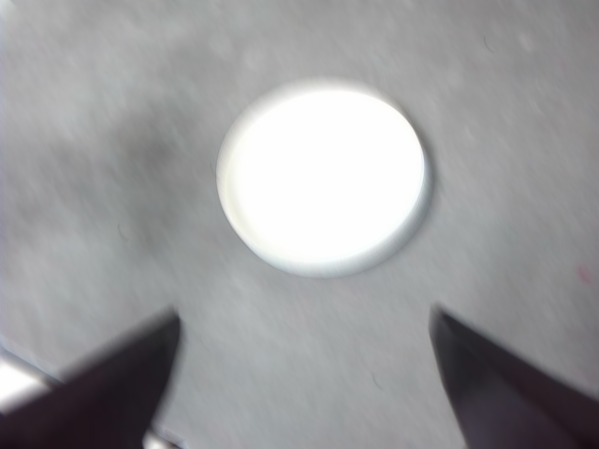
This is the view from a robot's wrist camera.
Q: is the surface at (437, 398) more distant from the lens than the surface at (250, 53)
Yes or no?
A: No
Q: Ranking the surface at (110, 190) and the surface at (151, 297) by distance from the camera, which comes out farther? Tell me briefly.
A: The surface at (110, 190).
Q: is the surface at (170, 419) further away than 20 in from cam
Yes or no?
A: No
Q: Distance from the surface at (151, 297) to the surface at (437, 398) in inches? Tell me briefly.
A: Close to 11.2 in.
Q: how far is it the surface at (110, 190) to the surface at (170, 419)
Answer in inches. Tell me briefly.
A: About 10.7 in.
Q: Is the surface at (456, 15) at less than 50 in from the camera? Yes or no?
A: Yes
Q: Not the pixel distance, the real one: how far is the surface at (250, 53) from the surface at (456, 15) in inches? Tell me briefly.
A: Around 10.2 in, point to point.
